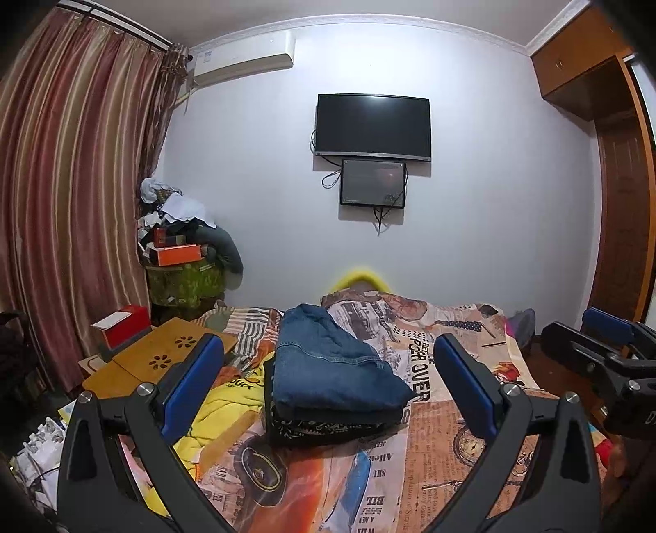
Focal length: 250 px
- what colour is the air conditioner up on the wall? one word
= white
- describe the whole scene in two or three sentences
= a bed with a newspaper-style printed cover has a stack of folded clothes and a yellow garment on it, with black gripper arms in the foreground. two dark screens hang on the pale wall behind, with an air conditioner up to the left. striped curtains and a pile of stuff are on the left, and a brown door and wooden cabinet are on the right.
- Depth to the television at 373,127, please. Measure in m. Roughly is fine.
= 1.4
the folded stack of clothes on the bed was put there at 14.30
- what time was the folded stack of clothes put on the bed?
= it was put there at 14.30.
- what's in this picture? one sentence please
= a bedroom seen from behind a pair of black and blue gripper jaws, with folded clothes on a bed and two screens on the wall.
